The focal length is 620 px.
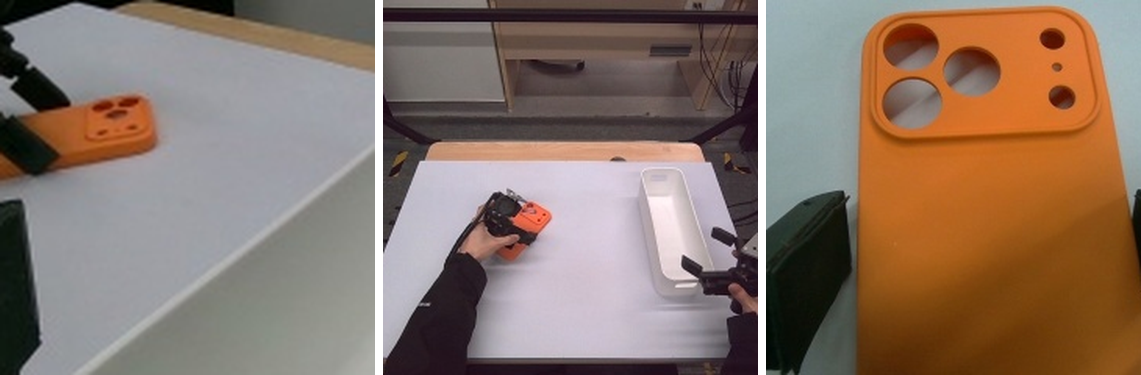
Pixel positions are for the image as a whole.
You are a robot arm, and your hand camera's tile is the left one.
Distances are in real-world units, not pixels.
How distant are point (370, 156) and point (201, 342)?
88mm

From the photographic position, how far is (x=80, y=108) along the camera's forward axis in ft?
1.567

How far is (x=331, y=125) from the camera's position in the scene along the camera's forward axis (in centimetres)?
42.2

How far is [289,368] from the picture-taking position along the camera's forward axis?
0.684 ft

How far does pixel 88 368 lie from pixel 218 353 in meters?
0.045

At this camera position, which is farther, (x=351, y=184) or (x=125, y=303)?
(x=125, y=303)

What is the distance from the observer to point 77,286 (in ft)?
1.049

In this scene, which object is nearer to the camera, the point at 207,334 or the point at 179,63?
the point at 207,334

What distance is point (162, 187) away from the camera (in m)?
0.387

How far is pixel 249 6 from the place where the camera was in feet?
6.366

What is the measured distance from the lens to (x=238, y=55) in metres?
0.562

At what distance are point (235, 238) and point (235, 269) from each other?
0.526 feet

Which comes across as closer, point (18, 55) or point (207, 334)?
point (207, 334)

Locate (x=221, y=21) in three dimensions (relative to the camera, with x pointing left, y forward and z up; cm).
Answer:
(-4.2, 71.1, 19.3)

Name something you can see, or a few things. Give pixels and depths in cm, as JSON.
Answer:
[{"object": "white tray", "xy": [314, 238], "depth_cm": 19.6}, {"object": "case", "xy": [88, 133], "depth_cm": 43.6}]

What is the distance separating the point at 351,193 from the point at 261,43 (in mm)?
454

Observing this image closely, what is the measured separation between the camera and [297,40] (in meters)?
0.626

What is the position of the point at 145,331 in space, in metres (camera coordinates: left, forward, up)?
(0.010, 0.153, -0.035)
